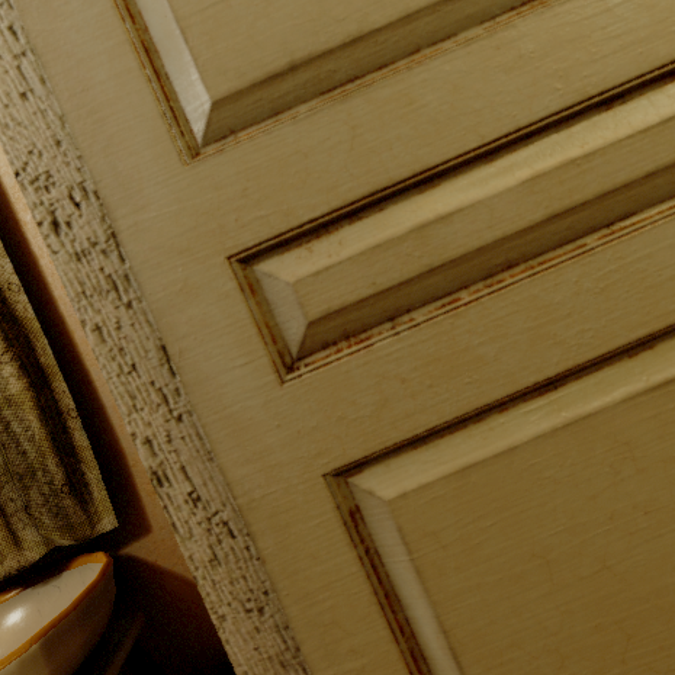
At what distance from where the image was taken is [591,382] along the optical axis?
70cm

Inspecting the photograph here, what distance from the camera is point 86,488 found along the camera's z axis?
5.33 feet

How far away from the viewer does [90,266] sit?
774 millimetres

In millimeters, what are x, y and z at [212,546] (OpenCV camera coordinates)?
(-197, 333, 809)

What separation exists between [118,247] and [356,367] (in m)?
0.43

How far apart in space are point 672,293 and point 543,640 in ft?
1.87

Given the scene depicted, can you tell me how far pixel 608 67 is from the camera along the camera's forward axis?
63 centimetres

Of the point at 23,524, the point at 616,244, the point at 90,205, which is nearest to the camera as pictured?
the point at 616,244

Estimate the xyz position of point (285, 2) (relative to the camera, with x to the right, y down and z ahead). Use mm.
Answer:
(-78, -508, 665)

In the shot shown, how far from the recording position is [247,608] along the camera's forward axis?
2.68 ft

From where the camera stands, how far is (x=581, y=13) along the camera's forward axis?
62 centimetres

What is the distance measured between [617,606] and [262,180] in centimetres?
85

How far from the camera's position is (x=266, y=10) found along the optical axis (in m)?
0.67

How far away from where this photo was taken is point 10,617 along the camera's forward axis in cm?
170

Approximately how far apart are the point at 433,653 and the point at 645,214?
30.2 inches

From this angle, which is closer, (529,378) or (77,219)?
(529,378)

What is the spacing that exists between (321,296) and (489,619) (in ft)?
1.84

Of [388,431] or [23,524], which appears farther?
[23,524]

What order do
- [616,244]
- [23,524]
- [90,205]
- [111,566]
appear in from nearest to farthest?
1. [616,244]
2. [90,205]
3. [111,566]
4. [23,524]

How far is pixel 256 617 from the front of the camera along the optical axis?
0.82 meters

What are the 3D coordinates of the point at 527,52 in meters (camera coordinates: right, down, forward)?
(0.29, -0.43, 0.64)

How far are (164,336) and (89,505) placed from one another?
116 centimetres

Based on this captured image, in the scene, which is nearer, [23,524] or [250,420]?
[250,420]
